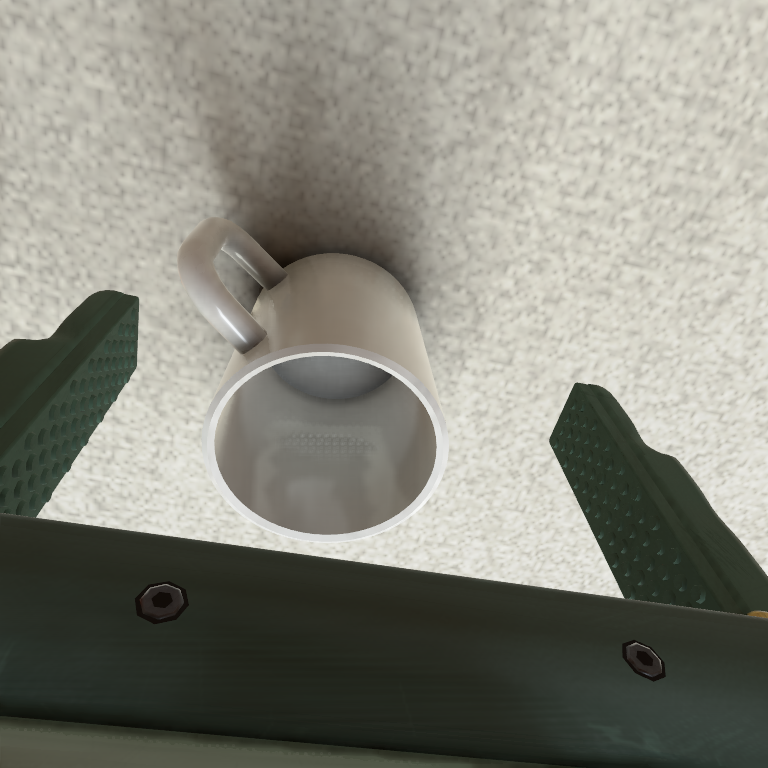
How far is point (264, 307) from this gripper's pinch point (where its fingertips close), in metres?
0.08

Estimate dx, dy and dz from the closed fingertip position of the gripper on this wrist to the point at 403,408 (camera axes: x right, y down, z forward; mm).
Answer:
(14, 13, 98)

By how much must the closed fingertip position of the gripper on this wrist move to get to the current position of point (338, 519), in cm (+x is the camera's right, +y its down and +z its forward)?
(-1.1, 5.2, 6.4)

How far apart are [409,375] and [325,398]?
11.4 centimetres

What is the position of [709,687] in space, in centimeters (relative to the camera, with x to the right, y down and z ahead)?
(3.4, 3.2, 6.3)

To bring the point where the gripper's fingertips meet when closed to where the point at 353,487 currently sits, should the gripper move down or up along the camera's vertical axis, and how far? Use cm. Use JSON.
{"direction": "down", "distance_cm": 4.3}

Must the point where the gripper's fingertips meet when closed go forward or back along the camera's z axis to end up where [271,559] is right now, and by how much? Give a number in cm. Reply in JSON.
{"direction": "back", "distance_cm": 8.9}

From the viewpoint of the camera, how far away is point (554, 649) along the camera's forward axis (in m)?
0.06

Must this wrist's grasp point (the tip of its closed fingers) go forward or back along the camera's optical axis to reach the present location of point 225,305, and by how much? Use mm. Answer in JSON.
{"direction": "forward", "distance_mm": 26}

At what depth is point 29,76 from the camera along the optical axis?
218 millimetres

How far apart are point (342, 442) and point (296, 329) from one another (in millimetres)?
85

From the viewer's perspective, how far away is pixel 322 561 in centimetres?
6.5

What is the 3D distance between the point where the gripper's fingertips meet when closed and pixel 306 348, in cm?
2.7

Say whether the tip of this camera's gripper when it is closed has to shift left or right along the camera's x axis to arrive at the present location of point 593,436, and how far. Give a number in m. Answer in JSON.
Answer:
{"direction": "right", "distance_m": 0.056}

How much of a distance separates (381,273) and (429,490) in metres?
0.10

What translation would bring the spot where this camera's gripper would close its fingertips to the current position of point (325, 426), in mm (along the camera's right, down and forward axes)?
(-21, 22, 114)

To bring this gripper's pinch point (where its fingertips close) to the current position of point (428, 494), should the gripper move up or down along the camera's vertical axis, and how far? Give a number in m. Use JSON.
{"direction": "down", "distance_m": 0.040}

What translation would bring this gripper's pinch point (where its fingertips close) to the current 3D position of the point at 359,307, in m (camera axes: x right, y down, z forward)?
(-0.003, -0.024, 0.049)

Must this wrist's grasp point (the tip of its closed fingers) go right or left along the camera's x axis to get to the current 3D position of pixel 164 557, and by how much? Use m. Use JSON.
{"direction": "left", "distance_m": 0.017}

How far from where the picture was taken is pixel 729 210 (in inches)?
9.99
